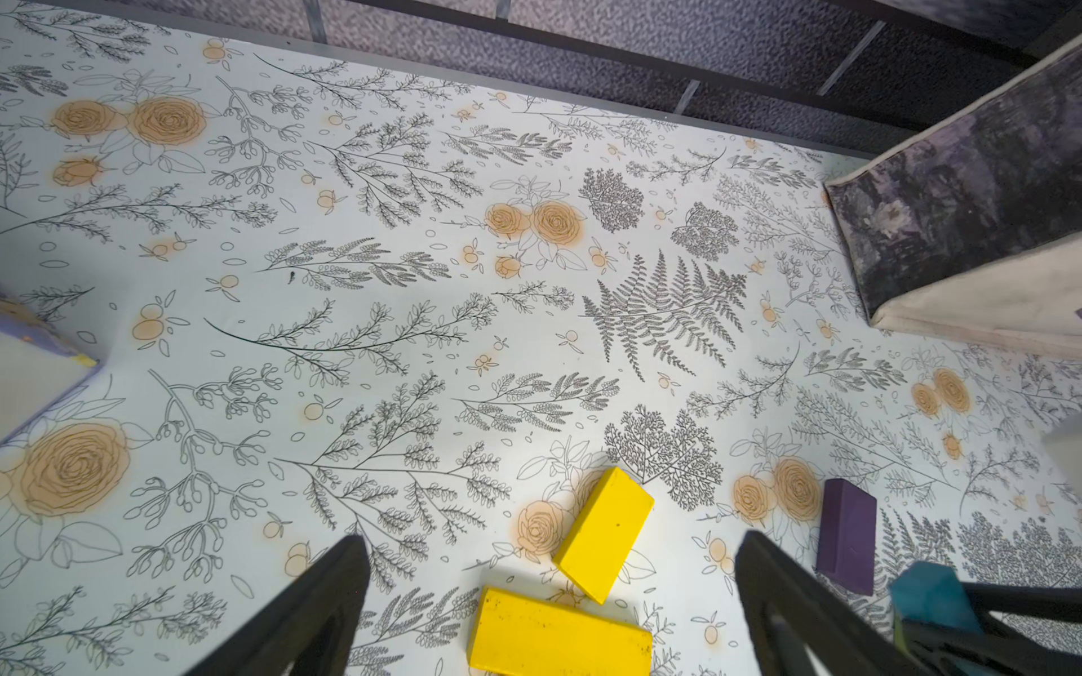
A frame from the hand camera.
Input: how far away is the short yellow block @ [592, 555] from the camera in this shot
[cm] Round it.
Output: About 20 centimetres.
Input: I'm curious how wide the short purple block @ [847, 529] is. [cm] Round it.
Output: That'd be about 4 centimetres.
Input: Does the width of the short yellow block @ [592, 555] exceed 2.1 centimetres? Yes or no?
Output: yes
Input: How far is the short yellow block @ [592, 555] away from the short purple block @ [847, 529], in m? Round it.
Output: Roughly 0.18 metres in a straight line.
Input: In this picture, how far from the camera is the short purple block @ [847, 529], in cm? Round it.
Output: Around 25 centimetres.
